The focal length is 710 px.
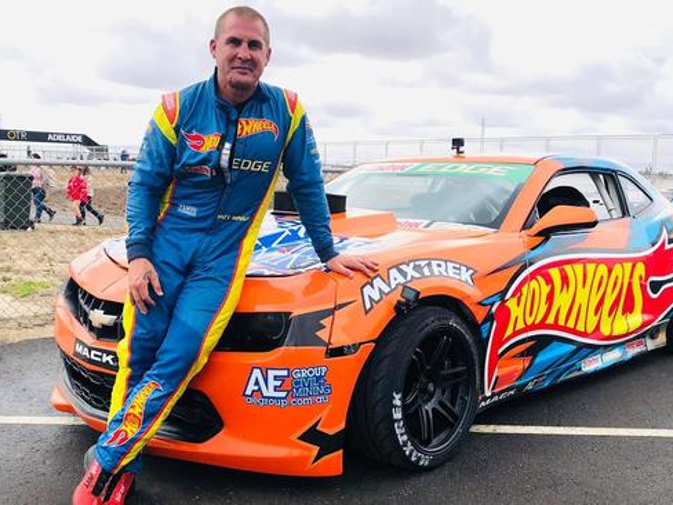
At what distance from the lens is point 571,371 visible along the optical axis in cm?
408

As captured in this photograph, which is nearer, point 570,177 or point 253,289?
point 253,289

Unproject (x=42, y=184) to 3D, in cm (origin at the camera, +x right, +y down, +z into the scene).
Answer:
(-675, -157, 1635)

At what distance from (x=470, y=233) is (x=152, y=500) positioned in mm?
1943

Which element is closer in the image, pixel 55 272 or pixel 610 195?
pixel 610 195

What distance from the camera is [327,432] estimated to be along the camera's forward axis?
2787 mm

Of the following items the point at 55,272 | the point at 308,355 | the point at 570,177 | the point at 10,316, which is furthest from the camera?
the point at 55,272

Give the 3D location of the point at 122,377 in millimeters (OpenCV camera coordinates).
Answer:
(-810, 472, 2686)

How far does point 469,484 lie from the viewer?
304cm

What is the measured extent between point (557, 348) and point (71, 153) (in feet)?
89.7

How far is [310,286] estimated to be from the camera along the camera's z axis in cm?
280

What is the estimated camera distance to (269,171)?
282 centimetres

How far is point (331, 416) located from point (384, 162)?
2.52 metres

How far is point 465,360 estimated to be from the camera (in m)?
3.23

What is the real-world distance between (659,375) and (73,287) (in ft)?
12.4

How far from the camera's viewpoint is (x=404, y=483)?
3.02 meters

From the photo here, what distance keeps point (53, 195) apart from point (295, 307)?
792 inches

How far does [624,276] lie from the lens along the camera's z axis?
14.0 ft

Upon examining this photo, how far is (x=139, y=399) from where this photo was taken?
259 centimetres

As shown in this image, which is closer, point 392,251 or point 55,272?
point 392,251

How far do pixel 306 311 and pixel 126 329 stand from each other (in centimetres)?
69

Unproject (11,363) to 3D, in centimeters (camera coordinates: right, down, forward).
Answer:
(-220, 75, 484)

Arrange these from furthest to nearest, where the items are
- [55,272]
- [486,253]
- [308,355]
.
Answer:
[55,272] → [486,253] → [308,355]
